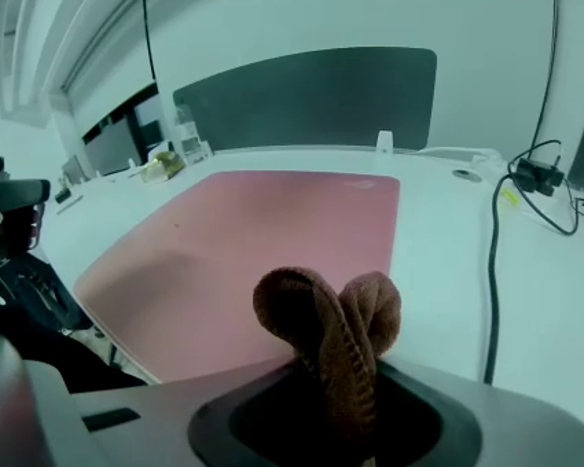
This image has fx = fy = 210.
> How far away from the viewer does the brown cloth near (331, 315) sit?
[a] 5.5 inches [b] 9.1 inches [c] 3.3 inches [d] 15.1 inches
[c] 3.3 inches
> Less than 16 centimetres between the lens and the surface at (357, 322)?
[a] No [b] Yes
[b] Yes
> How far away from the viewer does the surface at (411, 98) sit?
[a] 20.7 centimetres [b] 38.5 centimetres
[b] 38.5 centimetres
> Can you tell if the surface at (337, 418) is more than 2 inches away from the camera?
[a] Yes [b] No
[a] Yes
